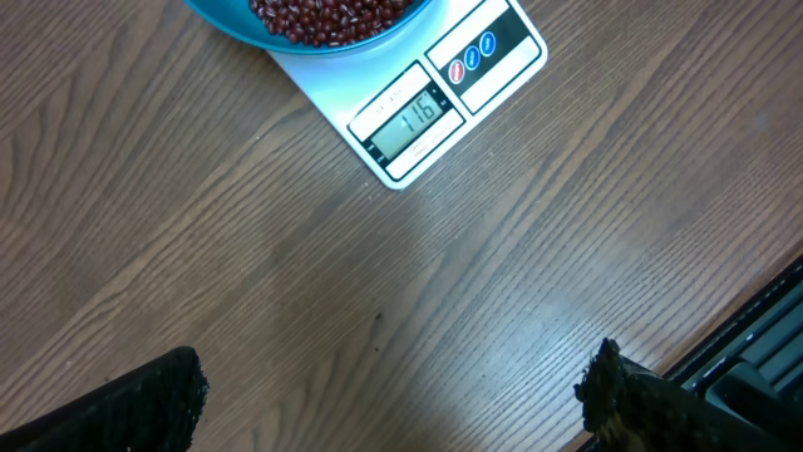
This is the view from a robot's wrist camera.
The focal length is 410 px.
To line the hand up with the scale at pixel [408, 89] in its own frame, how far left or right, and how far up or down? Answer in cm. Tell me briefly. Go 0.4 cm right and 3.3 cm up.
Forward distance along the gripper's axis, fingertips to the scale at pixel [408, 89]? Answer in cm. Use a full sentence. Counting only the direction the gripper points, the scale at pixel [408, 89] is ahead of the jaw tips by 22.6 cm.
